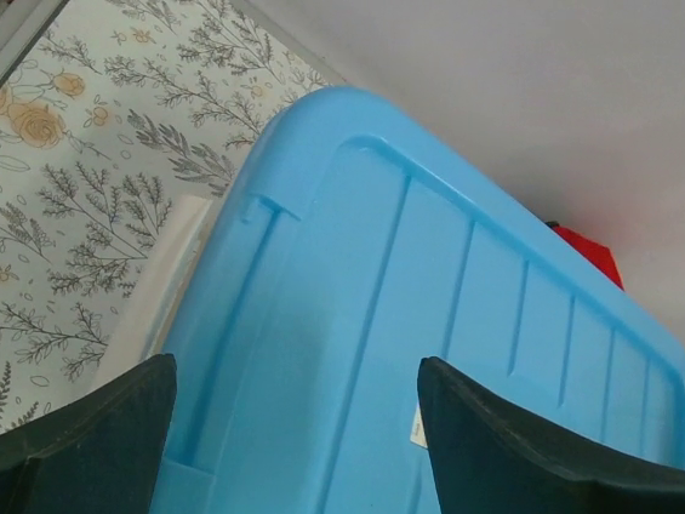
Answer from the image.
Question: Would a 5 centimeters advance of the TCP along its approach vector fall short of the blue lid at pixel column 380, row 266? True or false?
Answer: true

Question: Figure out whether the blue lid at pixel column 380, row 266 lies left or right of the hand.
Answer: right

